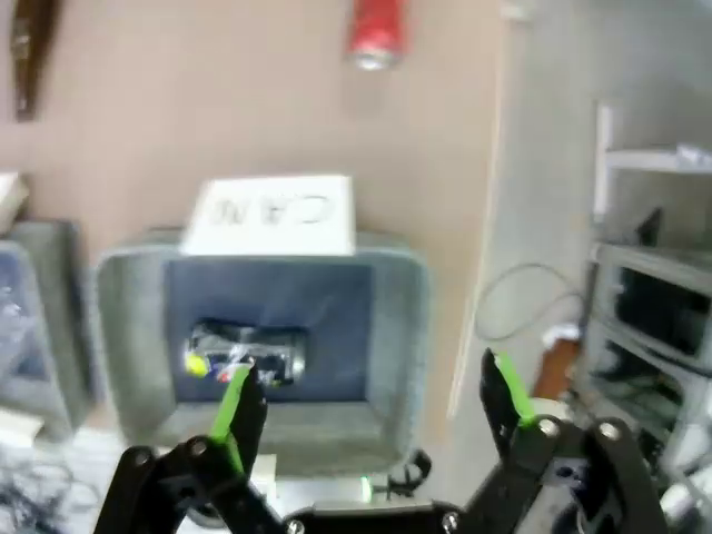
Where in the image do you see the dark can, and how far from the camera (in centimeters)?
(245, 353), 37.4 centimeters

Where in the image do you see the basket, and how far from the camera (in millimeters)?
(401, 334), 385 millimeters

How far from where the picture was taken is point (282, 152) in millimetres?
375

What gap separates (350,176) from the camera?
1.275 feet

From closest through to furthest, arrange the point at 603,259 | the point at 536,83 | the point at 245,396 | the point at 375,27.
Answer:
the point at 245,396 → the point at 375,27 → the point at 536,83 → the point at 603,259

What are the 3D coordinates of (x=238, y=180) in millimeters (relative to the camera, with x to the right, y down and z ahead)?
(-107, -84, 350)

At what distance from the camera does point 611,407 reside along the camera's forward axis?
1.21 metres

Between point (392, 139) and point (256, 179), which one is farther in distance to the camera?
point (392, 139)

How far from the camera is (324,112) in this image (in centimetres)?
36.9

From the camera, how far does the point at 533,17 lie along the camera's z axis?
3.803 feet

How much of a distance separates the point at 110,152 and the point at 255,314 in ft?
0.75

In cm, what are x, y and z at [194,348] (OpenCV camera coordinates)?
(-16.0, 7.3, 37.3)

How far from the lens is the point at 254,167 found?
37.5cm

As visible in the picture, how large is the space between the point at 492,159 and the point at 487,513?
39.0cm

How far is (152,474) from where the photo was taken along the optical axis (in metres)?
0.09

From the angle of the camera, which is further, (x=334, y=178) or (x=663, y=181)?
(x=663, y=181)

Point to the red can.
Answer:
[377, 29]

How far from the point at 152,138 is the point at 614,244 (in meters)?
1.57

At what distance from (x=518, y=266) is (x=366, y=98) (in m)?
1.18

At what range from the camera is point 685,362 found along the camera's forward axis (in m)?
0.89
